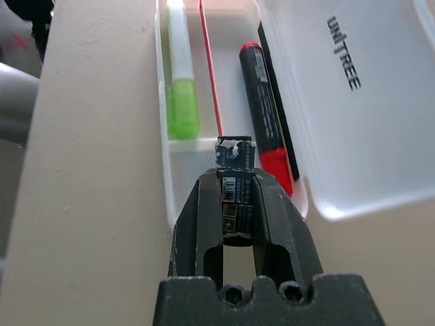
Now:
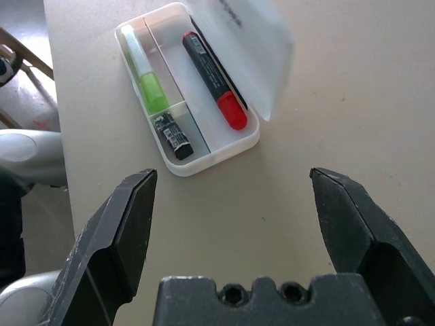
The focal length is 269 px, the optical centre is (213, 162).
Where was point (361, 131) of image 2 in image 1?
[416, 260]
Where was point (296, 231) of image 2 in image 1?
out of view
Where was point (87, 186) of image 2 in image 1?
[46, 206]
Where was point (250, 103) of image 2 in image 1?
[304, 177]
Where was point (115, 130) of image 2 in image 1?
[113, 135]
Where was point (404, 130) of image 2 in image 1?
out of view
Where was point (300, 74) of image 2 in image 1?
hidden
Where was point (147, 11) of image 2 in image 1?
out of view
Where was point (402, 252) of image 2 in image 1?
on the gripper
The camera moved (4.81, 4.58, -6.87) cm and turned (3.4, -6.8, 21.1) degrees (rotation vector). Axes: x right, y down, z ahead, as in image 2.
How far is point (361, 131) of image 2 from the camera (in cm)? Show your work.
Match in image 1: (416, 260)
Lens distortion: small
Without the rotation = (416, 260) rotated by (-3.4, 6.8, -21.1) degrees = (504, 193)
Shift in x = 504 - 361 = 143 px
Pixels from centre = 504 - 213 = 291 px
Depth = (focal length * move right - pixels from centre * move ahead) / shift = (269 * 4.81 - 291 * (-6.87)) / 143 = (1293.89 - (-1999.17)) / 143 = 3293.06 / 143 = 23.0 cm
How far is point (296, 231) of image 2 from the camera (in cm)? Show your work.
Match in image 1: out of view, so can't triangulate
Depth ~ 20.0 cm
